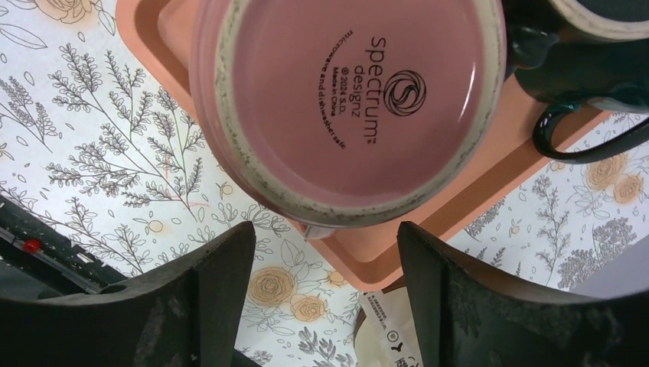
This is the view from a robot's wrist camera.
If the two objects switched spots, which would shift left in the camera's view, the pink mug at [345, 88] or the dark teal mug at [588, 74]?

The dark teal mug.

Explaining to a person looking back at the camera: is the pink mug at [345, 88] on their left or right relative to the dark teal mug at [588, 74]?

Right.

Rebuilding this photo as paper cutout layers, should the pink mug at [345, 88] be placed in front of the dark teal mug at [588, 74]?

Yes.

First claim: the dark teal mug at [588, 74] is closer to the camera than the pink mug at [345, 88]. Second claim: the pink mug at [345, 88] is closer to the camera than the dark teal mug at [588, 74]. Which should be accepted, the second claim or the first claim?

The second claim.

